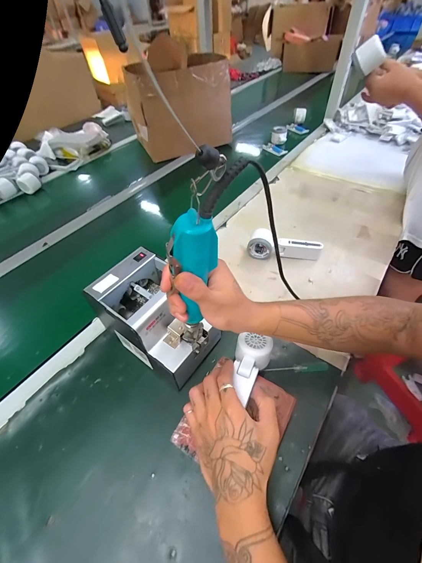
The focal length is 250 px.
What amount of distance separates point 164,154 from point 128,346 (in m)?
0.828

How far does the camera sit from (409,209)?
652mm

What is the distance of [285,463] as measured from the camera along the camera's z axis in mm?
359

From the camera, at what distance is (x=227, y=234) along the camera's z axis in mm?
673

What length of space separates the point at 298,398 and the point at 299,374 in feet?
0.126

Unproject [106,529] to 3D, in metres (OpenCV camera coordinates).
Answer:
(-0.133, 0.317, 0.325)

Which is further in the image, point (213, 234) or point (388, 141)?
point (388, 141)

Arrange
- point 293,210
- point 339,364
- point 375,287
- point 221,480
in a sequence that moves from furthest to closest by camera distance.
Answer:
point 293,210 > point 375,287 > point 339,364 > point 221,480

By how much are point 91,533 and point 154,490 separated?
3.36 inches

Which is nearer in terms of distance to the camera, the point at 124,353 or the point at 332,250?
the point at 124,353

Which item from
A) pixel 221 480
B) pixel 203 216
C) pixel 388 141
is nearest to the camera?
pixel 203 216

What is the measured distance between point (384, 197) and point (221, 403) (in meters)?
0.800

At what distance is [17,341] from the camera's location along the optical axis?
850mm

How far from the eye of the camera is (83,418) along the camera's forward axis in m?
0.411

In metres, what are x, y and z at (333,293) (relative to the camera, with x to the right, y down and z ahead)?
(0.268, 0.027, 0.556)

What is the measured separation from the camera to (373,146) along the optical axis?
3.291 feet

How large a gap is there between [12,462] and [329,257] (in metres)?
0.696

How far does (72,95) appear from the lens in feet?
4.982

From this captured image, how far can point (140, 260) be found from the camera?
42.7cm

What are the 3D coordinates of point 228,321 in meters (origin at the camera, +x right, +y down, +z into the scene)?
(0.022, 0.048, 0.308)

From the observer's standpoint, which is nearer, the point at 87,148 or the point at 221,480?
the point at 221,480

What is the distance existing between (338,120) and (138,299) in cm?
121.0

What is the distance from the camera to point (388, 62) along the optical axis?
57.6cm
